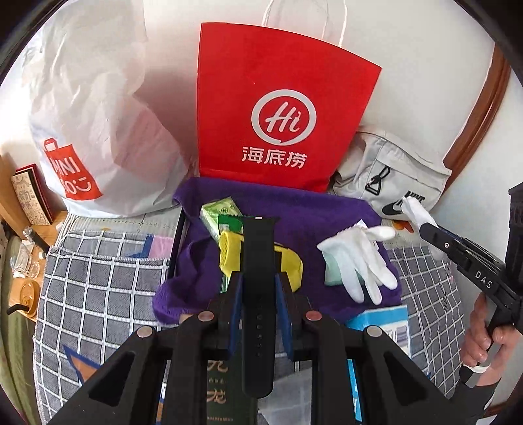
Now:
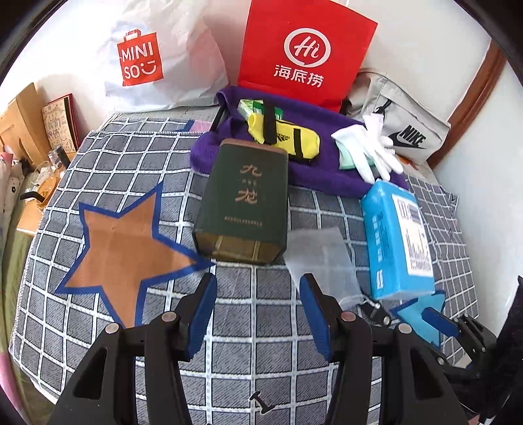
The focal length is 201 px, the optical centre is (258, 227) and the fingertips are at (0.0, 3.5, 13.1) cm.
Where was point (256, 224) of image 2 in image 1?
[227, 420]
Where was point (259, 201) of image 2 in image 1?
[228, 399]
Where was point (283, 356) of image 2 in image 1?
out of view
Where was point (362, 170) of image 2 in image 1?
[351, 289]
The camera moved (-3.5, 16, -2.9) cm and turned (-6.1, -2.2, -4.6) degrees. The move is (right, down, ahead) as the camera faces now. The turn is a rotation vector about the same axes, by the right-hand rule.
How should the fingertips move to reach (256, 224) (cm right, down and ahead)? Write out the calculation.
In image 1: (227, 420)
Lens distortion: too large to triangulate
Estimated depth ≈ 16.4 cm
Right of the camera = (x - centre x) * depth / focal length = (256 - 258) * 16.4 / 201 = -0.2 cm
Down from the camera = (y - centre y) * depth / focal length = (224 - 227) * 16.4 / 201 = -0.2 cm
Offset = (right, down, depth) - fingertips = (-0.2, -0.2, 16.4) - (0.0, 3.5, 13.1) = (-0.2, -3.7, 3.3) cm
If I closed now, would that point be between the fingertips? no
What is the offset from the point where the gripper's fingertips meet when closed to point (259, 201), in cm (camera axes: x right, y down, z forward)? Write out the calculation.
In image 1: (228, 399)
Lens distortion: too large to triangulate
Estimated depth ≈ 17.5 cm
Right of the camera = (x - centre x) * depth / focal length = (259 - 258) * 17.5 / 201 = 0.1 cm
Down from the camera = (y - centre y) * depth / focal length = (201 - 227) * 17.5 / 201 = -2.3 cm
Offset = (right, down, depth) - fingertips = (0.1, -2.3, 17.5) - (0.0, 3.5, 13.1) = (0.1, -5.8, 4.4) cm
If I closed now, would that point be between the fingertips? no
